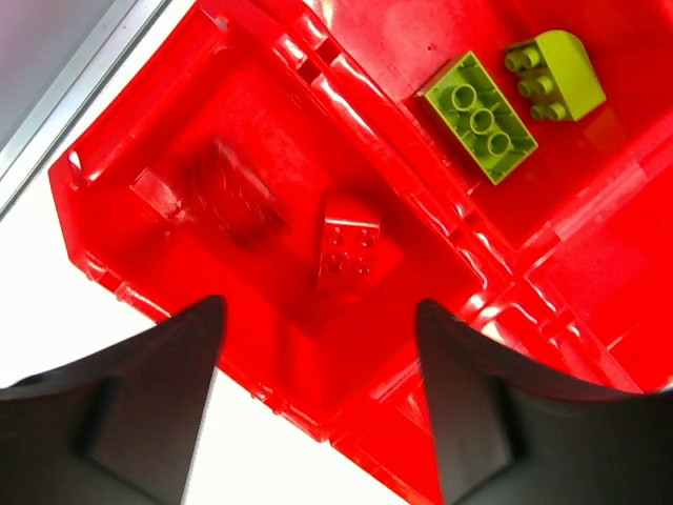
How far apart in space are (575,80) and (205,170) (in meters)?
0.195

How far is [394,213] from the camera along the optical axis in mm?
218

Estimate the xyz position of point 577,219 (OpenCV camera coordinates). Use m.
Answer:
(0.107, -0.017, 0.177)

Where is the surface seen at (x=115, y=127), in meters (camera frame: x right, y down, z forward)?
(-0.095, -0.058, 0.179)

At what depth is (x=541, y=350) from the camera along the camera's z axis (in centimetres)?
19.8

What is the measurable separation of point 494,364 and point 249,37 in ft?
0.465

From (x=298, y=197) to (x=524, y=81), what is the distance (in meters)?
0.138

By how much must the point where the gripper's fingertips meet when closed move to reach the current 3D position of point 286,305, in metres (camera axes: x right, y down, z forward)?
(-0.023, 0.012, 0.103)

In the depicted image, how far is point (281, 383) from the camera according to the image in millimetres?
190

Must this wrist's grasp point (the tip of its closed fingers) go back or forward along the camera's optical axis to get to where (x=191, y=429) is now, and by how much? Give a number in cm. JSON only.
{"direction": "back", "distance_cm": 3.2}

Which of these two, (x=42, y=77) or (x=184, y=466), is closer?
(x=184, y=466)

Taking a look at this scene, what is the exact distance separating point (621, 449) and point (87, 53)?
26.6 centimetres

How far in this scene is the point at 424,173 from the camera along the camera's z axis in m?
0.163

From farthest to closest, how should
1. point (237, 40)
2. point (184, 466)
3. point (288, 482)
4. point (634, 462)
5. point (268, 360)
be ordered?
point (288, 482) > point (268, 360) > point (237, 40) > point (184, 466) > point (634, 462)

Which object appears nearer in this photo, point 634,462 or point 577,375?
point 634,462

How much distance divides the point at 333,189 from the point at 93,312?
0.534 ft

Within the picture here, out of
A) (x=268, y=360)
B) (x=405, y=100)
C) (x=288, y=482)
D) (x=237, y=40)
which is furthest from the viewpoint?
(x=288, y=482)

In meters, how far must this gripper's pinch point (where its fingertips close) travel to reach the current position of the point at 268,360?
0.064

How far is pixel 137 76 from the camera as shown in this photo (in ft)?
0.581

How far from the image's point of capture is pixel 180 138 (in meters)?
0.217

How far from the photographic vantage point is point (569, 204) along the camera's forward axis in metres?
0.176

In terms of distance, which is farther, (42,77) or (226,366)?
(42,77)

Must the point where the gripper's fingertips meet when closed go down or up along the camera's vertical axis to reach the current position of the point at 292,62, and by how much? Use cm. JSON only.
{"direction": "up", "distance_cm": 8.7}

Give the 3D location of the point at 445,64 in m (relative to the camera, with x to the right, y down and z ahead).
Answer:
(0.061, -0.105, 0.221)

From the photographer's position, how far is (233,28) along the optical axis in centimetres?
16.3

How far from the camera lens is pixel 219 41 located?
0.556 feet

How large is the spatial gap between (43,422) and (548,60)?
0.770 feet
